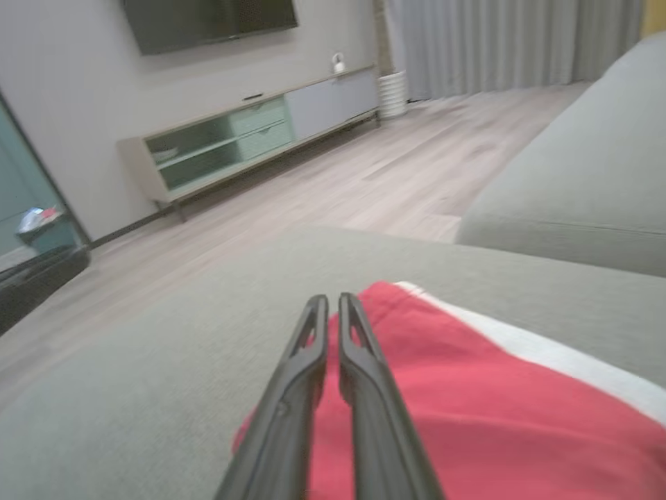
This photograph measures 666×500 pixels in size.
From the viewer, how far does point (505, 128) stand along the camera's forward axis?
7.092ft

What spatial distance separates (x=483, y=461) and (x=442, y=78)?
4.16m

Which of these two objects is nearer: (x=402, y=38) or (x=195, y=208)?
(x=195, y=208)

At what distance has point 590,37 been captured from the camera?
2765 mm

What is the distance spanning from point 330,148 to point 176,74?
1.18 m

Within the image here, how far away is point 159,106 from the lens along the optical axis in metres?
2.17

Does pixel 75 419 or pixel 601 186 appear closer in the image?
pixel 75 419

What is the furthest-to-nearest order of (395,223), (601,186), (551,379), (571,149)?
(395,223), (571,149), (601,186), (551,379)

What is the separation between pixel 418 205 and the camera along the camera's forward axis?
142.6 centimetres

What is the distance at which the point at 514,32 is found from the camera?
10.086 feet

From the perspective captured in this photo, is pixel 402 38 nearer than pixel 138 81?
No

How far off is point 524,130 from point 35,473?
7.779 feet

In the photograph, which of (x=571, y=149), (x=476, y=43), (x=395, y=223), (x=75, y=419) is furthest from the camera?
(x=476, y=43)

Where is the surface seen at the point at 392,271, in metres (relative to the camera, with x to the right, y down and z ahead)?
(0.061, 0.023, 0.350)

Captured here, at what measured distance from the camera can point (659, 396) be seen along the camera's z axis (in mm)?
135

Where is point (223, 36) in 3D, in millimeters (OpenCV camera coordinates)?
(-720, -1403, 2325)

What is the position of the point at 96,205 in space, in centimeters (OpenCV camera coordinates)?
(-140.1, -26.1, 200.5)

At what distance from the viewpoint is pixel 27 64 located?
5.593 ft

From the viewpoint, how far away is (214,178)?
7.101 ft

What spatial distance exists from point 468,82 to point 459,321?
3.96 meters

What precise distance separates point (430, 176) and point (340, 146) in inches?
50.03

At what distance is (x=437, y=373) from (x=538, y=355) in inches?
1.98

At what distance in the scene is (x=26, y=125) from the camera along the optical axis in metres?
1.74
